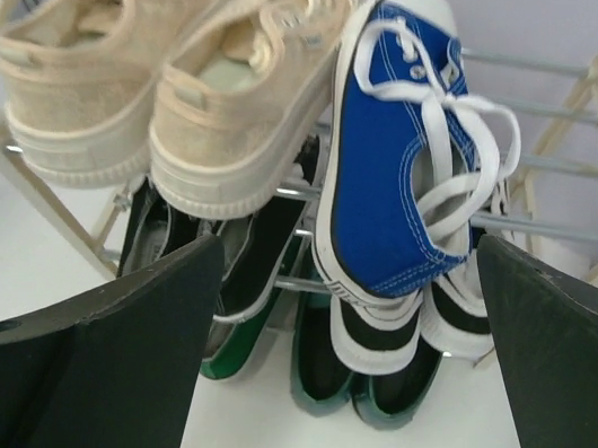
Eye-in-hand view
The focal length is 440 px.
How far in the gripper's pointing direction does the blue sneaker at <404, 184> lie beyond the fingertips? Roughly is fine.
about 57mm
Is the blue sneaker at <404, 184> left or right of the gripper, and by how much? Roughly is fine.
right 25mm
